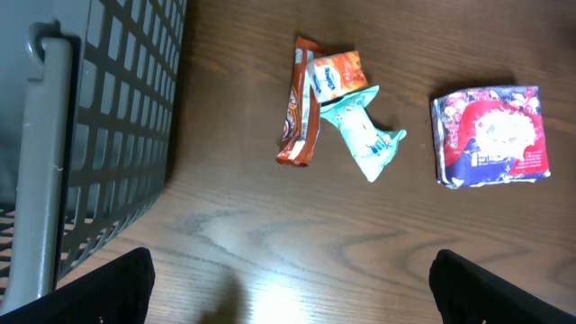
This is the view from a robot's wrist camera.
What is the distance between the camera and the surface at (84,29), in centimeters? Around 14.8 cm.
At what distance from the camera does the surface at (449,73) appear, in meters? Approximately 0.424 m.
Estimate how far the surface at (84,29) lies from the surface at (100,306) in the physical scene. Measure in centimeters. About 14.2 cm apart.
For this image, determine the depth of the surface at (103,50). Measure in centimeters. It's roughly 17.2 cm from the lens.
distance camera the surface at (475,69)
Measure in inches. I'd estimate 16.8 in.
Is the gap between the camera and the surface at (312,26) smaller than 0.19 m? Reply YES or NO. NO.
